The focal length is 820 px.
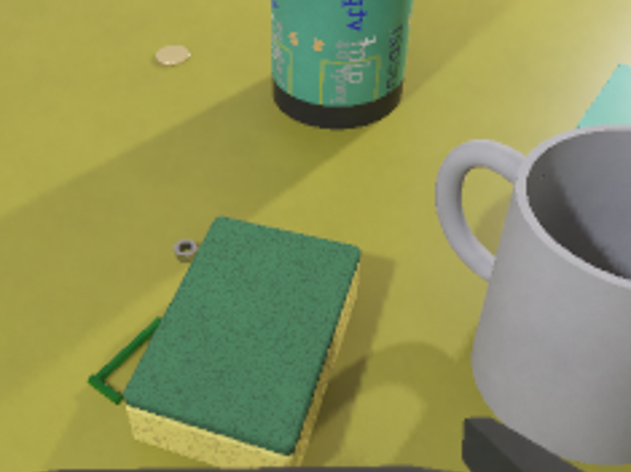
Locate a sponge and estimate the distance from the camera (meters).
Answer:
(245, 347), 0.293 meters

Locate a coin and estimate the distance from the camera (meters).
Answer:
(173,54), 0.471 meters

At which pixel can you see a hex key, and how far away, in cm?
(119,360), 31.7 cm

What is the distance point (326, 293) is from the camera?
31.2 centimetres

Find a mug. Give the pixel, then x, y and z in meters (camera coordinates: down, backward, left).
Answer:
(594, 328), at (0.027, -0.255, -0.079)

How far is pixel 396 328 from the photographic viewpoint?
0.339 m

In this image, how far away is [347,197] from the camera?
0.392 meters

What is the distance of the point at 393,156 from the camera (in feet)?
1.355
